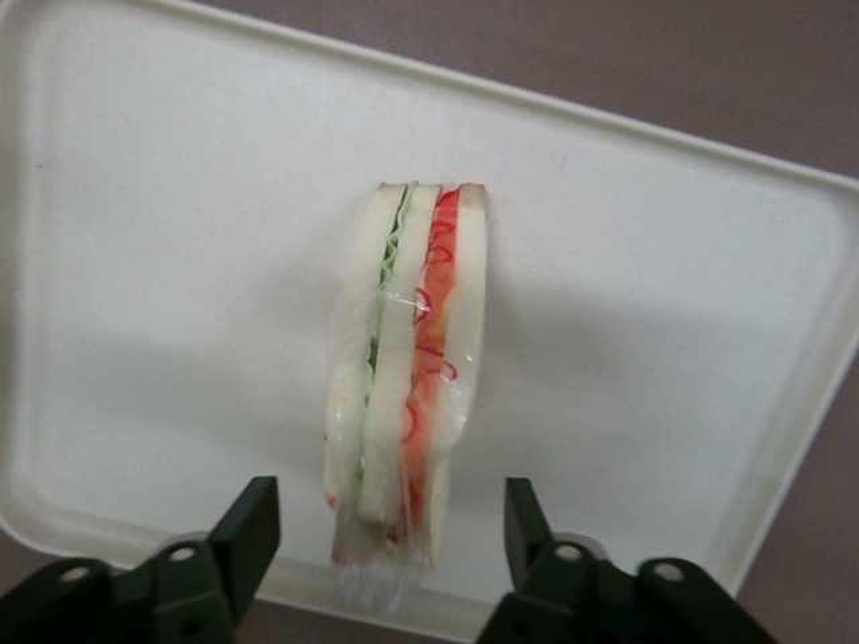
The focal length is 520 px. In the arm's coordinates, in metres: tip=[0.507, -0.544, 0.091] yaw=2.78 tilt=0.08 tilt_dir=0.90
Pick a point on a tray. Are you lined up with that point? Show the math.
Tray: at (197, 153)
Spot straight below the gripper: (394, 495)
Error right in the image ~ -0.090 m
Error up in the image ~ 0.110 m
Image right, in the arm's axes = (cos(yaw), sin(yaw)) = (cos(2.78), sin(2.78)) = (-0.935, 0.354)
Image up, in the arm's axes = (-sin(yaw), cos(yaw)) = (-0.354, -0.935)
Move = error right * image right + error up * image up = -0.090 * (-0.935, 0.354) + 0.110 * (-0.354, -0.935) = (0.045, -0.135) m
Goal = tip + move = (0.507, -0.544) + (0.045, -0.135) = (0.552, -0.679) m
Distance to move = sqrt(0.045**2 + (-0.135)**2) = 0.142 m
Lined up (within 0.02 m)? 0.142 >= 0.02, so no
